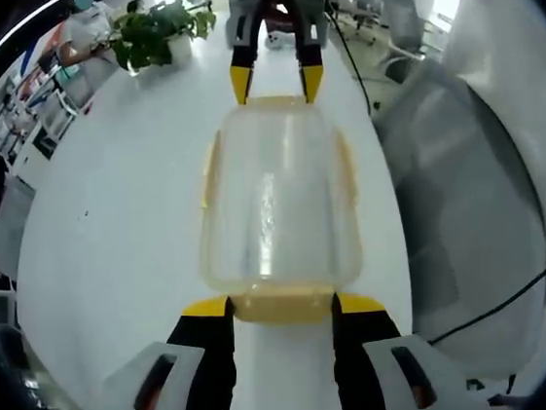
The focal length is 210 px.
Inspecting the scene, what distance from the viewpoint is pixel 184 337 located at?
0.216ft

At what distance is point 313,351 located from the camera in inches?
7.57

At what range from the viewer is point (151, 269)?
0.25 metres

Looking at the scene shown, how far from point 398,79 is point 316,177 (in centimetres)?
117.1

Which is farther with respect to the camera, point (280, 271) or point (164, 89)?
point (164, 89)

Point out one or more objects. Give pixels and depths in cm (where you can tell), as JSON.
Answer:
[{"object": "clear container", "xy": [280, 199]}, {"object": "white table", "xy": [120, 218], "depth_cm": 29.4}]

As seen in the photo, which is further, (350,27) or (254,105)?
(350,27)

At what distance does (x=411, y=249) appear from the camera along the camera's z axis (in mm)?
251

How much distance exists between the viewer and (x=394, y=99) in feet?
0.93

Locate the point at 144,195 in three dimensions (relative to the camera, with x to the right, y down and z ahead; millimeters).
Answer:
(-223, -15, 309)

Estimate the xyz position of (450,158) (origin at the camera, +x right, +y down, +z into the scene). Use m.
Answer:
(0.242, -0.062, 0.200)

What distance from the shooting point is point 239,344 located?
203 millimetres

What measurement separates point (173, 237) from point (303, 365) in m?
0.24

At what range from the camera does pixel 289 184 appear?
21.6cm

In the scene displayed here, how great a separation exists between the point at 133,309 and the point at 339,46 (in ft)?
9.79

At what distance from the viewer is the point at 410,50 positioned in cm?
79.1

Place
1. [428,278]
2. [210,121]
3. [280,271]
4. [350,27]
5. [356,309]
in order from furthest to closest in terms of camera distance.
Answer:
[350,27] → [210,121] → [428,278] → [280,271] → [356,309]

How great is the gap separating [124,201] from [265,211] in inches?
11.24
